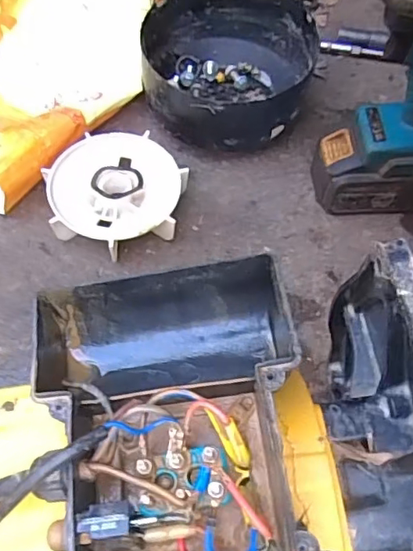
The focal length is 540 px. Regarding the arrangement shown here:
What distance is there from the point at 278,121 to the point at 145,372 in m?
0.35

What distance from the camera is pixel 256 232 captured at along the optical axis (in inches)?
21.38

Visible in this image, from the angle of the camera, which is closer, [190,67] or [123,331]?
[123,331]

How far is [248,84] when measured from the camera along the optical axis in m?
0.64

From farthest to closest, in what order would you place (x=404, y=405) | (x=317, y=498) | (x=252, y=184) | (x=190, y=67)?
(x=190, y=67) > (x=252, y=184) > (x=404, y=405) > (x=317, y=498)

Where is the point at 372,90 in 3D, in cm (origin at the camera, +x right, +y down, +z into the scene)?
(19.0, -20.8, 65.1)

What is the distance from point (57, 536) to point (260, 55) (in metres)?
0.58

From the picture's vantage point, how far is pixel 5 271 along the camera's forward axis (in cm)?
50.7

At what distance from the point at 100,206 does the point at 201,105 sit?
134 millimetres

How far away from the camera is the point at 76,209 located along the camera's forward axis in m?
0.51

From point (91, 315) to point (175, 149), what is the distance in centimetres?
34.5

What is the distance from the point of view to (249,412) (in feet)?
0.85

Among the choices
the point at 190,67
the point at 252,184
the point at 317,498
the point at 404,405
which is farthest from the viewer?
the point at 190,67

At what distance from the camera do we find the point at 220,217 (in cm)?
55.1

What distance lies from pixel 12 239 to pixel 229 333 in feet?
1.05

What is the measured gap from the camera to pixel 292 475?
0.25m

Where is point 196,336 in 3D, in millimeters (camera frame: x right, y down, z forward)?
(-6, 34, 289)

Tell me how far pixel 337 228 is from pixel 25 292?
0.31 m

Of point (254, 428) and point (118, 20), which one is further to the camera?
point (118, 20)

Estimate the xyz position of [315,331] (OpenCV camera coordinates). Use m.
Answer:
(0.098, 0.054, 0.490)

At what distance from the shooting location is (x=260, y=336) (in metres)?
0.29

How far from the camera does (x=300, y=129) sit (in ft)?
2.02

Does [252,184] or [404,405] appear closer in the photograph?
[404,405]
